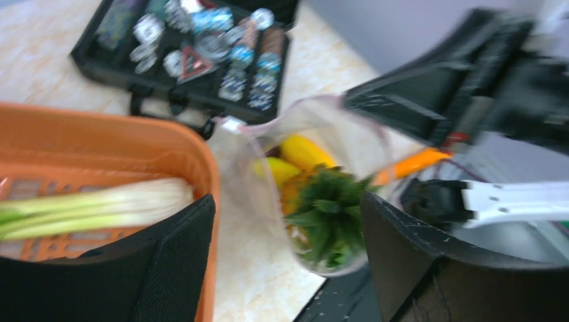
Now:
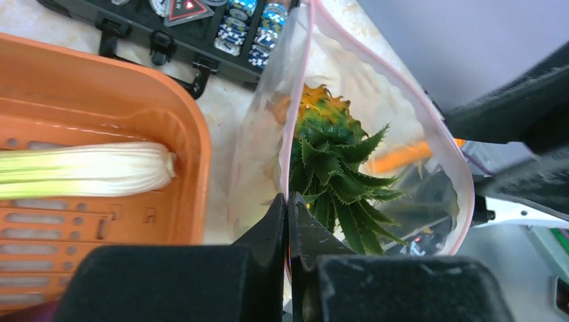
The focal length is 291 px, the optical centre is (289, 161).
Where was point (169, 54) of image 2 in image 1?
[184, 104]
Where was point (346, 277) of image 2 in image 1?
on the gripper
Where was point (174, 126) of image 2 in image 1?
[190, 164]
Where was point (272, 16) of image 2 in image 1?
[265, 64]
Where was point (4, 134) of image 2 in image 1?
[61, 182]
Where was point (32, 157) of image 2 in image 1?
[84, 198]
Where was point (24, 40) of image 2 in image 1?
[83, 113]
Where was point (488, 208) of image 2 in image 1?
[468, 208]
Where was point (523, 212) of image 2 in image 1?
[502, 209]
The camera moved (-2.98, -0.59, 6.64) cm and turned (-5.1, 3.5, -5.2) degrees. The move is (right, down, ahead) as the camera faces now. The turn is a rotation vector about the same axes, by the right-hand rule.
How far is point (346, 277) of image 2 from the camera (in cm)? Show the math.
Same point in image 1: it moves with the camera, so can't triangulate
Estimated depth ~ 3.1 cm
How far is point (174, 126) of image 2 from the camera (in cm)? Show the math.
Same point in image 1: (190, 164)
Lens distortion: small
Without the rotation = (190, 164) rotated by (5.1, -3.5, 5.2) degrees = (171, 128)
Parallax in x = 171 - 174 = -3 px, too small to triangulate
Estimated depth ~ 29.8 cm
